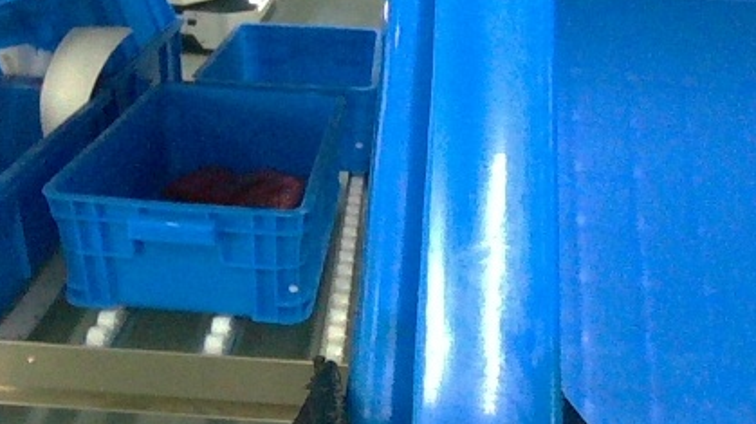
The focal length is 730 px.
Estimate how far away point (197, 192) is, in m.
1.22
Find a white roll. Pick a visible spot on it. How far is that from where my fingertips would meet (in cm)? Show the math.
Where the fingertips would meet: pixel (443, 391), depth ≈ 10.0 cm
White roll: pixel (74, 76), depth ≈ 117.0 cm
Ahead = object depth - fingertip depth = 117.0 - 10.0 = 107.0 cm
Right of the fingertips ≈ -50.2 cm
Down from the fingertips ≈ -26.6 cm
Straight-line distance = √(ahead² + right² + down²) = √(107.0² + (-50.2)² + (-26.6)²) = 121.1 cm
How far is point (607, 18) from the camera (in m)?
0.29
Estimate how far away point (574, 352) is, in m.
0.23
